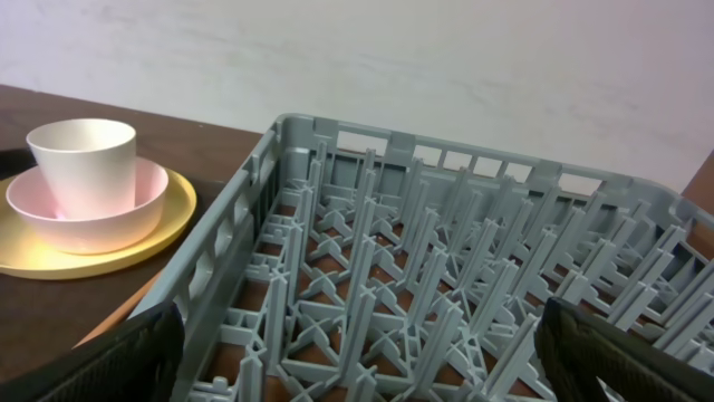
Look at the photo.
viewer distance to the spot at (514,308):
13.4 inches
point-to-point distance the spot at (40,44)–the spot at (514,308):
29.8 inches
sensor-to-spot at (415,73) distance:
21.2 inches
the spot at (40,44) depth:
21.9 inches
distance from camera to the spot at (111,176):
12.1 inches
viewer distance to the spot at (339,220):
15.8 inches
depth of the spot at (357,304):
8.8 inches
camera-to-spot at (473,325) distance:
11.9 inches
